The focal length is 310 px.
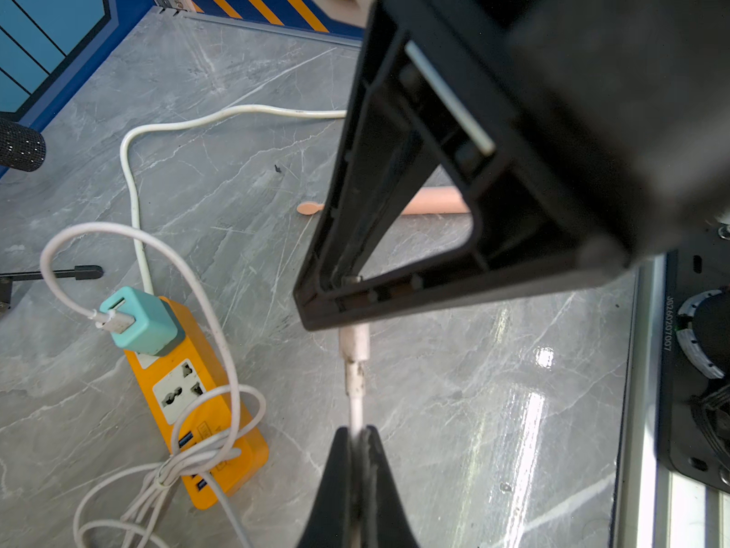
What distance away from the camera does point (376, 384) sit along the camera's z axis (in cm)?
25.8

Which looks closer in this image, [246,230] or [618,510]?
[618,510]

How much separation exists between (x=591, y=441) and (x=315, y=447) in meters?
0.208

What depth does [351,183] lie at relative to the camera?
0.078 metres

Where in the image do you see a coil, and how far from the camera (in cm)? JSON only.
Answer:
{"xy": [185, 465], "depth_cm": 21.2}

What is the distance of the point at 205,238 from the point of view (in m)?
0.320

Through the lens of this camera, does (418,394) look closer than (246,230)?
Yes

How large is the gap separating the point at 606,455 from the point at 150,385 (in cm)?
34.9

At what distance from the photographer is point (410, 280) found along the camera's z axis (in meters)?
0.067

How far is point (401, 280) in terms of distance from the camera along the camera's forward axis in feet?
0.226

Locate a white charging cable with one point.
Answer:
[355, 403]

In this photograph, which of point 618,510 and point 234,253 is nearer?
point 618,510

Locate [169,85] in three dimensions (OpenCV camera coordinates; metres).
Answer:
(-0.266, -0.241, 0.407)

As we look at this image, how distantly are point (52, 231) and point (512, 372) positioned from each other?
497mm

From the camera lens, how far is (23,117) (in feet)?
1.318

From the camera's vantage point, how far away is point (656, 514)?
218mm

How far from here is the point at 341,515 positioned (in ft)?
0.202

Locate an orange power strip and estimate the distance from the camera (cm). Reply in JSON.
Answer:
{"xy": [248, 455], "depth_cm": 22.0}

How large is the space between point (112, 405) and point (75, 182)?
0.264 metres

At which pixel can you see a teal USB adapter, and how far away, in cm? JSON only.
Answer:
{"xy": [138, 322], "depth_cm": 21.1}

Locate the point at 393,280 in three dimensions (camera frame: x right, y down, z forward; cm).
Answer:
(0.6, 0.1, 7.0)

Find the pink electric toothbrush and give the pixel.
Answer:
(432,204)
